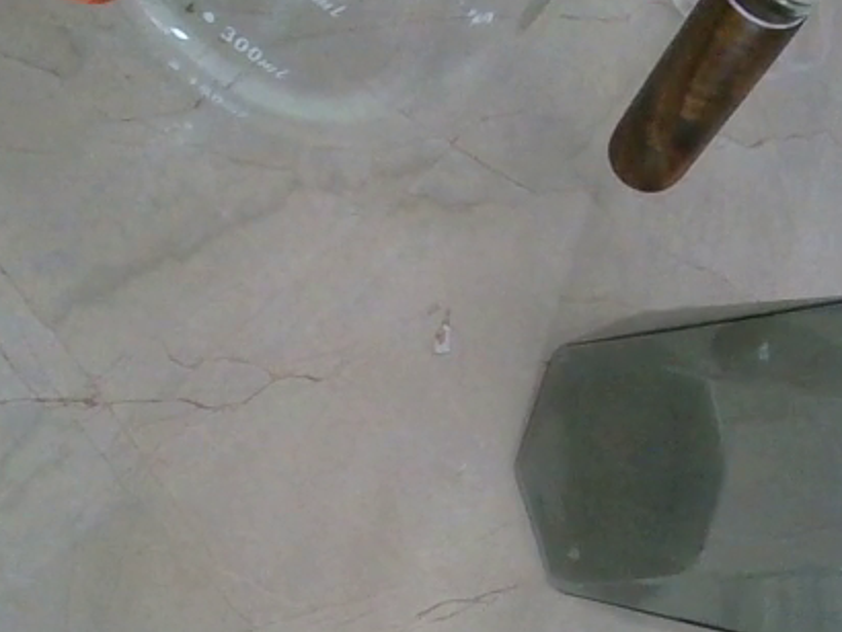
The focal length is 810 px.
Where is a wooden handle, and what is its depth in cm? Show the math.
Position in the image: (719, 54)
Opposite edges: (659, 62), (730, 115)
Size in the image = sqrt((730 - 659)**2 + (115 - 62)**2) = 89 px
True size ~ 2.0 cm
Depth = focal length * true size / size in the image = 810 * 2.0 / 89 = 18.2 cm
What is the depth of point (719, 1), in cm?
16.0
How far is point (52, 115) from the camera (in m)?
0.163
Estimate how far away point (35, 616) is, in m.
0.158
